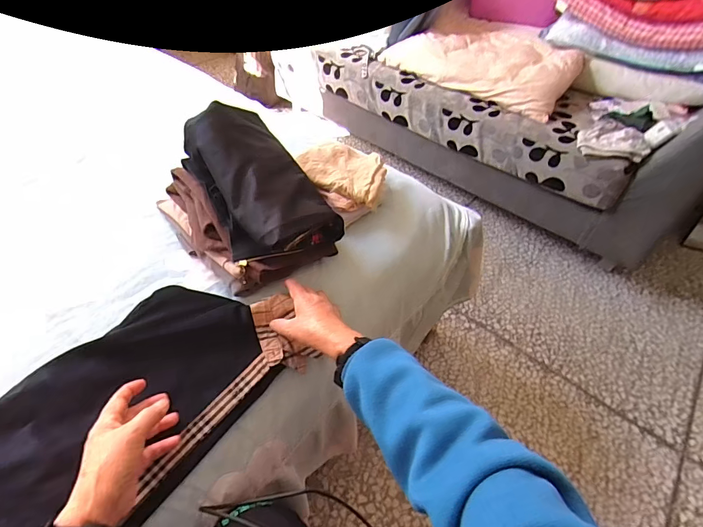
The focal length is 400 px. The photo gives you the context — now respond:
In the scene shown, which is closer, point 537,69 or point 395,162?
point 537,69

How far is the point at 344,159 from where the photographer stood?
31.92 inches

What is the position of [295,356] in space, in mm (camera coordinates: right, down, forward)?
(-81, 136, 583)

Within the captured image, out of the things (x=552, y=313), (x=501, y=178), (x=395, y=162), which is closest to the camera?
(x=552, y=313)

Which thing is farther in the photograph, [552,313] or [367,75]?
[367,75]

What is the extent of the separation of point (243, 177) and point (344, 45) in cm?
141.7

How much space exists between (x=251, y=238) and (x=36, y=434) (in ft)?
1.124

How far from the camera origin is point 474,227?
0.868m

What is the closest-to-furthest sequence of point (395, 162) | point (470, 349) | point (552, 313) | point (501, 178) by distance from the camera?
point (470, 349), point (552, 313), point (501, 178), point (395, 162)

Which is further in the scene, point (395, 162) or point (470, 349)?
point (395, 162)

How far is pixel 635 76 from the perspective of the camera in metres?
1.403

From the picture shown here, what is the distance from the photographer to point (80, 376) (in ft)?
1.608

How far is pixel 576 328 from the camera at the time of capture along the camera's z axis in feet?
4.324

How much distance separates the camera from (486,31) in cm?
163.4

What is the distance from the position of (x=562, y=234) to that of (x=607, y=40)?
0.708 meters

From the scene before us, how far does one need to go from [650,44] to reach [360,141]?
1.146 metres

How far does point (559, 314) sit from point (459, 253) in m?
0.704

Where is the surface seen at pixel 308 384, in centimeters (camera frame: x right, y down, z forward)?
(-6.3, 18.0, 59.0)

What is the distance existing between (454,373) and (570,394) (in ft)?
1.086

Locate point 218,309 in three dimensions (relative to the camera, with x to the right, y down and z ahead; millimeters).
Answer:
(-193, 67, 576)

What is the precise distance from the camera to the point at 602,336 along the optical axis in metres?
1.310

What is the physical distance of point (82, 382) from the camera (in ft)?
1.601

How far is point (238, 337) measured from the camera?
1.862 ft
